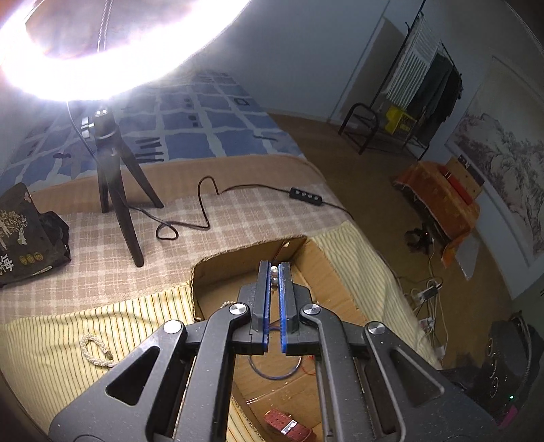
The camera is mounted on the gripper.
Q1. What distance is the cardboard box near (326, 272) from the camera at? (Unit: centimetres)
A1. 26.8

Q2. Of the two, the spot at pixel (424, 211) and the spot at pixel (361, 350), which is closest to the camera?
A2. spot at pixel (361, 350)

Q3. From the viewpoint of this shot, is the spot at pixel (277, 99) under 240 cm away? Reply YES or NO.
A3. YES

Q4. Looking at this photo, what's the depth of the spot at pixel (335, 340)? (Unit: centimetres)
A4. 6.0

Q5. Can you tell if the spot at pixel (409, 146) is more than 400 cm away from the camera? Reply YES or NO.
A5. NO

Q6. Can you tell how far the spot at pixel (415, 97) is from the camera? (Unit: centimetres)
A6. 151.8

